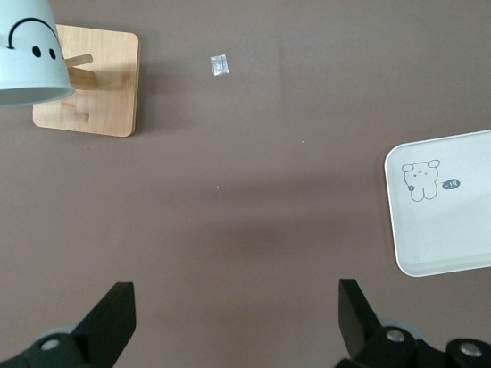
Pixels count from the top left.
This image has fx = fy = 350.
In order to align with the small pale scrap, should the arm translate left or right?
left

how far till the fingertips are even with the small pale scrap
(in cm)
38.3

